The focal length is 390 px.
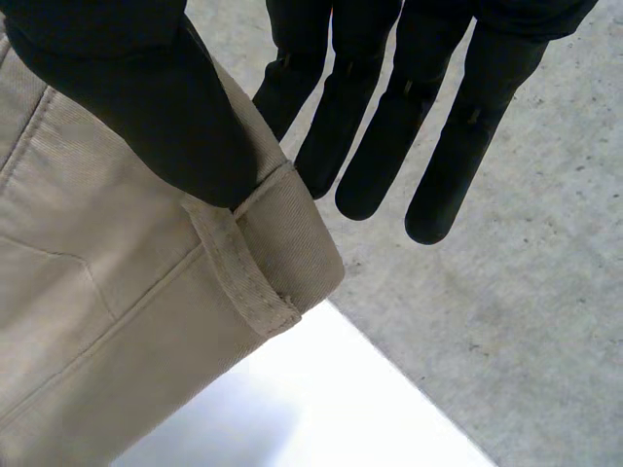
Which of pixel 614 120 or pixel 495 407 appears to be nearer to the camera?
pixel 614 120

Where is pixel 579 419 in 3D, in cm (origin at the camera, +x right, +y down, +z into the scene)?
(35.9, 25.1, 50.3)

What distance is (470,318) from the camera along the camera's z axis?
545 millimetres

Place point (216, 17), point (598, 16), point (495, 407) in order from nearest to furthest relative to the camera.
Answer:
point (598, 16) < point (495, 407) < point (216, 17)

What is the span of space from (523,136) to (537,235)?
13.1 centimetres

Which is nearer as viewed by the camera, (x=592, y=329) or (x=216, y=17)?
(x=592, y=329)

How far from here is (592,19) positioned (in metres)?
0.455

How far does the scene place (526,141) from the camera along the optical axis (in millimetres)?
493

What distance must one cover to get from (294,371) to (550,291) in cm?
34.9

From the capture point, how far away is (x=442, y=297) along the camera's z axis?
0.558m

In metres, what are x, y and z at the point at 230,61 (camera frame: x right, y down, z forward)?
(-0.134, -0.291, 0.659)

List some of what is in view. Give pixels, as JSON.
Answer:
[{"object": "waistband", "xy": [243, 262]}]

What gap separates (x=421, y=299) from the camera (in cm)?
57.1

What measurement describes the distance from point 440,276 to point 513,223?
0.122 metres

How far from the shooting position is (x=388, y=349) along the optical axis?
594mm

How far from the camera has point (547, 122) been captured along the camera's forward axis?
481 millimetres

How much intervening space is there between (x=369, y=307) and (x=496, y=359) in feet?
0.630

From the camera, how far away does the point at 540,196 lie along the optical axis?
1.613 feet
